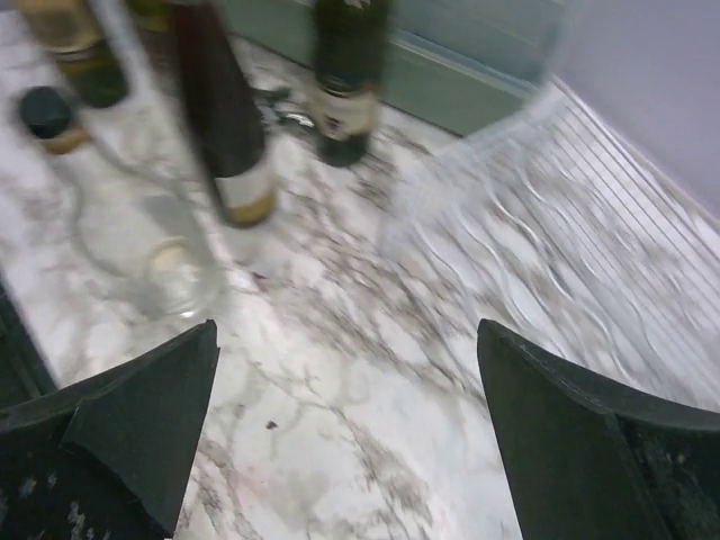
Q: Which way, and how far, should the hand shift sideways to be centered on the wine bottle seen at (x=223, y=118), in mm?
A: 100 millimetres to the left or so.
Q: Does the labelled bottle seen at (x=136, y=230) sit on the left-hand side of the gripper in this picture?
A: Yep.
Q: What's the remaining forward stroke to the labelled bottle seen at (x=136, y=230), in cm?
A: 26.5 centimetres.
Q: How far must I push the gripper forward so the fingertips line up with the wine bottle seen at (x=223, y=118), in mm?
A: Roughly 227 millimetres.
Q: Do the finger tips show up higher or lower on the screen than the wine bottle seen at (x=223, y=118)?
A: In the photo, the finger tips appear lower than the wine bottle seen at (x=223, y=118).
